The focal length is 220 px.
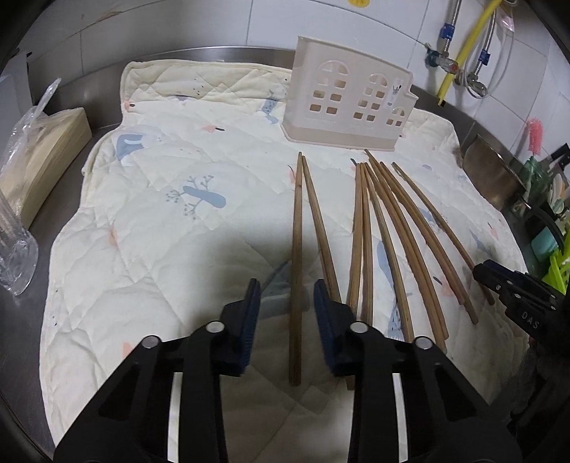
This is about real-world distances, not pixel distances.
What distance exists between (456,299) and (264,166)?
249mm

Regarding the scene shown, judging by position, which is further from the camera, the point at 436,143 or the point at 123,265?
the point at 436,143

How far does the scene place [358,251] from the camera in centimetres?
17.8

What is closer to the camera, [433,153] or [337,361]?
[337,361]

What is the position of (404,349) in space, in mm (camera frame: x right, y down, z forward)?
(45, 46, 65)

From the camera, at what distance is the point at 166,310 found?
125 mm

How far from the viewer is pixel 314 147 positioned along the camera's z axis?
27.7cm

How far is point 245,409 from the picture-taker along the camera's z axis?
0.313ft

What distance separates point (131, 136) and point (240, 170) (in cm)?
16.7

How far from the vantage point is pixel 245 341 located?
7.5cm

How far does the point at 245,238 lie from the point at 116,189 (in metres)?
0.154

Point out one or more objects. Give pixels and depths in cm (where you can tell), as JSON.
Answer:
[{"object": "mat", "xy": [160, 221], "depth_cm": 16.7}, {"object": "glass", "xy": [16, 256]}, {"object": "holder", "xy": [347, 100], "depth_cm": 23.6}]

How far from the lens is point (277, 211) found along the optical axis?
0.197 m

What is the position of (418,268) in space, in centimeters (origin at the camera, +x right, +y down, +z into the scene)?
(12.1, 3.5, 17.4)

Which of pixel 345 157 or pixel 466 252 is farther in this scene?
pixel 345 157

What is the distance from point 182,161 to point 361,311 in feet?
0.758

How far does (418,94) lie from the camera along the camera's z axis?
0.354 metres

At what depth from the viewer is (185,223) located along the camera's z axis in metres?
0.170
